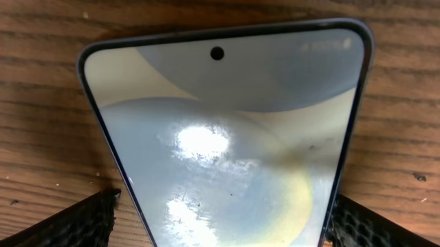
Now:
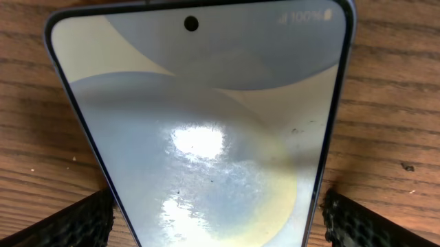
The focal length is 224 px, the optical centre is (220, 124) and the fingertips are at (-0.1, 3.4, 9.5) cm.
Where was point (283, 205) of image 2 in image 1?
[299, 216]
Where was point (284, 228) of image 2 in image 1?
[300, 237]
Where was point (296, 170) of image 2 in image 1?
[312, 181]
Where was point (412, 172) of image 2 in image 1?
[424, 182]
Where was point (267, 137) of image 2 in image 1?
[286, 153]
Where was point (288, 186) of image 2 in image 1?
[304, 199]
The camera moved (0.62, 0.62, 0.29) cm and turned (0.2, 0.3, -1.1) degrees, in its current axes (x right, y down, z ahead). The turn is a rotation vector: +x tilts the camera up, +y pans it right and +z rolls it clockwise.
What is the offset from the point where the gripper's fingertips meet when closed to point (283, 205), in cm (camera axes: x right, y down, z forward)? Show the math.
Match in image 1: (299, 216)
Lens distortion: small
Corrected for the turn = (299, 216) rotated by (-0.2, -0.3, 1.1) degrees = (296, 218)
Parallax in x = 296 − 283 = 13 px
Pixels from centre = 296 − 220 = 76 px
Depth = (focal length × move right − pixels from centre × move ahead) ÷ parallax = (224 × 0.62 − 76 × 0.29) ÷ 13 = (138.88 − 22.04) ÷ 13 = 116.84 ÷ 13 = 9.0 cm
Right of the camera = (x − centre x) × depth ÷ focal length = (283 − 220) × 9.0 ÷ 224 = 2.5 cm
Down from the camera = (y − centre y) × depth ÷ focal length = (205 − 124) × 9.0 ÷ 224 = 3.3 cm
Offset = (right, down, depth) − fingertips = (2.5, 3.3, 9.0) − (-0.1, 3.4, 9.5) = (2.6, -0.1, -0.5) cm
Between the fingers? maybe
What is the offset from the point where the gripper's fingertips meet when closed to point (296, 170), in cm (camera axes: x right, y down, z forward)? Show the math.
Match in image 1: (312, 181)
Lens distortion: small
Corrected for the turn = (312, 181) rotated by (-0.2, -0.3, 1.1) degrees = (310, 183)
Parallax in x = 310 − 296 = 14 px
Pixels from centre = 310 − 220 = 90 px
Depth = (focal length × move right − pixels from centre × move ahead) ÷ parallax = (224 × 0.62 − 90 × 0.29) ÷ 14 = (138.88 − 26.1) ÷ 14 = 112.78 ÷ 14 = 8.1 cm
Right of the camera = (x − centre x) × depth ÷ focal length = (296 − 220) × 8.1 ÷ 224 = 2.7 cm
Down from the camera = (y − centre y) × depth ÷ focal length = (170 − 124) × 8.1 ÷ 224 = 1.7 cm
Offset = (right, down, depth) − fingertips = (2.7, 1.7, 8.1) − (-0.1, 3.4, 9.5) = (2.8, -1.7, -1.4) cm
Between the fingers? no
